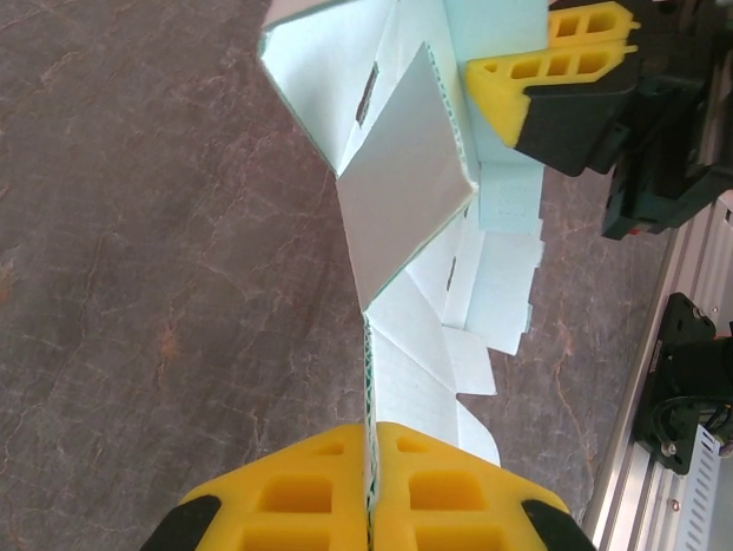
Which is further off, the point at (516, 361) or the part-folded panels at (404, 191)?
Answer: The point at (516, 361).
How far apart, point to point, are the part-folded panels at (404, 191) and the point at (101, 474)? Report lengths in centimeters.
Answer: 27.7 cm.
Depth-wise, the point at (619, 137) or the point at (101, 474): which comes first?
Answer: The point at (619, 137).
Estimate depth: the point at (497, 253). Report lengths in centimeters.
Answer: 30.5 cm.
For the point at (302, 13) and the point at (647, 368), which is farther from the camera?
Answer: The point at (647, 368).
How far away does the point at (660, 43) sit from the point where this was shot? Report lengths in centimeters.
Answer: 16.5 cm.
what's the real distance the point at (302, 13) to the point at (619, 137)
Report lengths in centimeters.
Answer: 15.0 cm.
